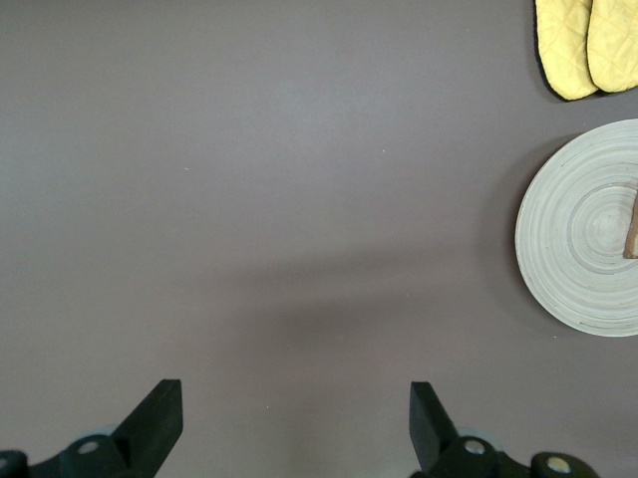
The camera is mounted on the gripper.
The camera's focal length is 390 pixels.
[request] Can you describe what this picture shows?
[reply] Two black gripper fingers reach over a mostly empty grey surface, with a pale round plate and yellow quilted fabric items partly in view on the right.
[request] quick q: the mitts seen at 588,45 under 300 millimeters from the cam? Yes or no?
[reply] No
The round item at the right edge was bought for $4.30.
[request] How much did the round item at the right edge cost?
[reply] $4.30
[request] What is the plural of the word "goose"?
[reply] The plural of "goose" is "geese".
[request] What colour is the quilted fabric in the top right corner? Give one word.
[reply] Yellow
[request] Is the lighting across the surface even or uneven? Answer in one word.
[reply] Uneven
